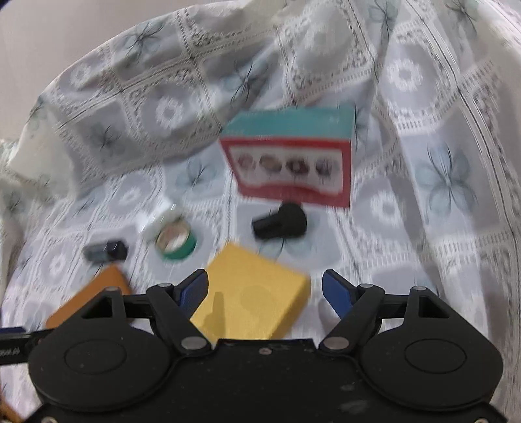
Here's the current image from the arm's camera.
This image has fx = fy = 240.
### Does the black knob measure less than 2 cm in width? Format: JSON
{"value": false}

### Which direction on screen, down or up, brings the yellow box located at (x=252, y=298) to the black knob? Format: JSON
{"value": "up"}

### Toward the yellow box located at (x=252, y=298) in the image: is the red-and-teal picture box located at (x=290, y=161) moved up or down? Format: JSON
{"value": "down"}

